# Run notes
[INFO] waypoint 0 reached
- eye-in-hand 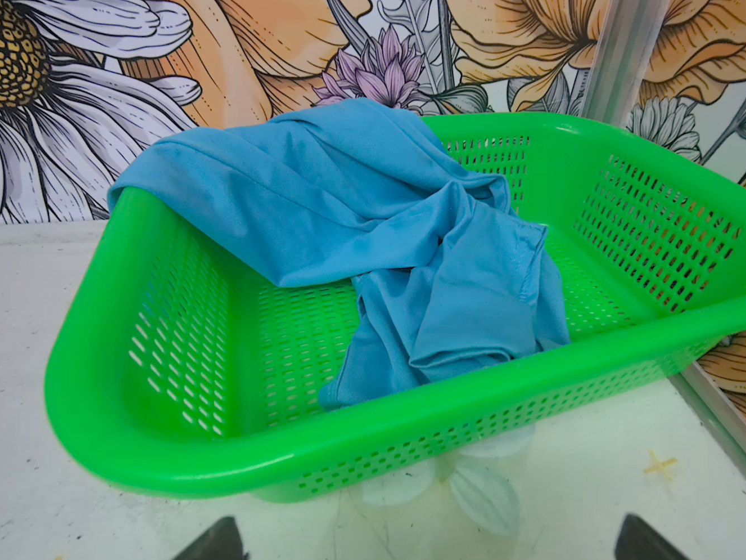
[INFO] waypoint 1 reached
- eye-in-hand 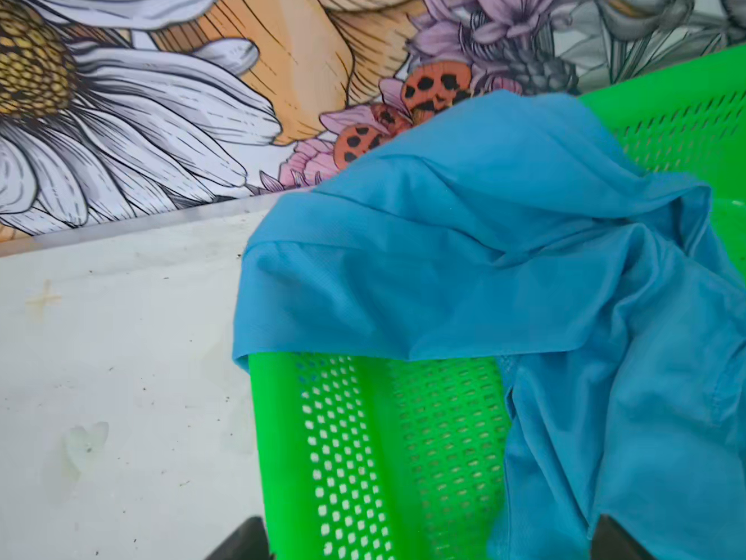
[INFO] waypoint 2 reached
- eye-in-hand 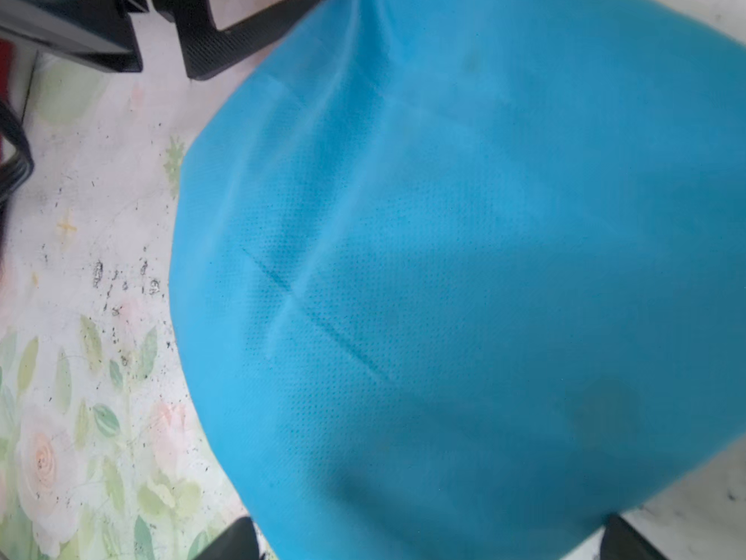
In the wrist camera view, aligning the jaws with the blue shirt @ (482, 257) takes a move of 18 mm to the right and 52 mm up.
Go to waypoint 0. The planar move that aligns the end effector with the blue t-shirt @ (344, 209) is 67 mm to the left and 23 mm up.
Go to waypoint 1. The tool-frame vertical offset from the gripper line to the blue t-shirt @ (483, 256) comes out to 11 mm up.
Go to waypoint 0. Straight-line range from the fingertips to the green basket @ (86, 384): 118 mm.
